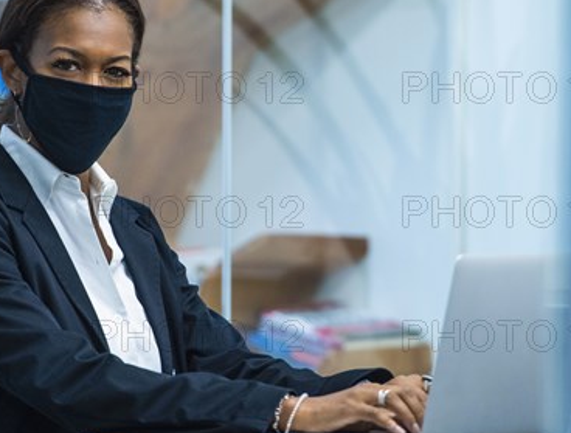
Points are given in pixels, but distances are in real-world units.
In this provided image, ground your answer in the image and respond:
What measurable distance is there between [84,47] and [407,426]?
106 cm

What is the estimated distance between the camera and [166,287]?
4555 mm

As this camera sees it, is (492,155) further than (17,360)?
Yes

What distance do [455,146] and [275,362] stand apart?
3226 millimetres

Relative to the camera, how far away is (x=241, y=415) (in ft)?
11.2

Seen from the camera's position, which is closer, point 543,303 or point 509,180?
point 543,303

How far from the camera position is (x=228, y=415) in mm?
3415

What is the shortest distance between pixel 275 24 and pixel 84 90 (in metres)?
3.29

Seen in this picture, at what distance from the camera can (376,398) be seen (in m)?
3.49

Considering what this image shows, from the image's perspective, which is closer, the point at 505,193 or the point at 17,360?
the point at 17,360

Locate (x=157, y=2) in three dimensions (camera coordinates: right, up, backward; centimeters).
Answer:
(-32, 53, -720)

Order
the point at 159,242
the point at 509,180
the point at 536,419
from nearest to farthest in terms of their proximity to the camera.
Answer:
the point at 536,419 → the point at 159,242 → the point at 509,180

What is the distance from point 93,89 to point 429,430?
4.02ft

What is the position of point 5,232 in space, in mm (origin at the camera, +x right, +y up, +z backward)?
(-385, -21, -3988)

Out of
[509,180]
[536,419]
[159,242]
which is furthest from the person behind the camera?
[509,180]

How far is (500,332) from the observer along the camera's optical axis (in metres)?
3.18

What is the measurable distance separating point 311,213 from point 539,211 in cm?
59

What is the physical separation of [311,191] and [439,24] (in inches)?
21.6

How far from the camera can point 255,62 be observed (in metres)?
7.40

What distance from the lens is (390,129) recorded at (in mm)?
7612

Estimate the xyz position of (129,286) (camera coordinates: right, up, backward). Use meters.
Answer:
(-0.24, -0.11, -4.44)

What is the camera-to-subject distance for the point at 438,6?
24.8 ft

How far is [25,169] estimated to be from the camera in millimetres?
4229
